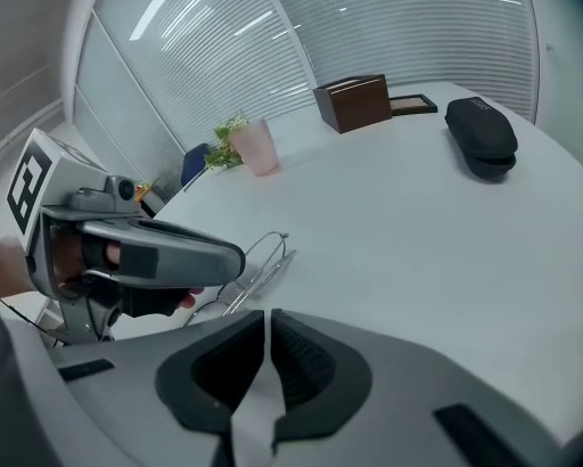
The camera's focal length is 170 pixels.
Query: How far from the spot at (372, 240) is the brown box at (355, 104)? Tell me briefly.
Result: Estimated: 0.31 meters.
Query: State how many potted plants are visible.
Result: One potted plant
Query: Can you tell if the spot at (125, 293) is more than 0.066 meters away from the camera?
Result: Yes
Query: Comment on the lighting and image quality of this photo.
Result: The scene is evenly lit with a cool, slightly greenish tint, and the image looks a little soft.
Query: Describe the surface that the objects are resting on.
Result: A smooth white tabletop
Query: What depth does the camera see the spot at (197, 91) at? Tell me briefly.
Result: That's 0.73 meters.
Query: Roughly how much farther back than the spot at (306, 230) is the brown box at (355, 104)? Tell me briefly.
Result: Looks like 0.10 meters.
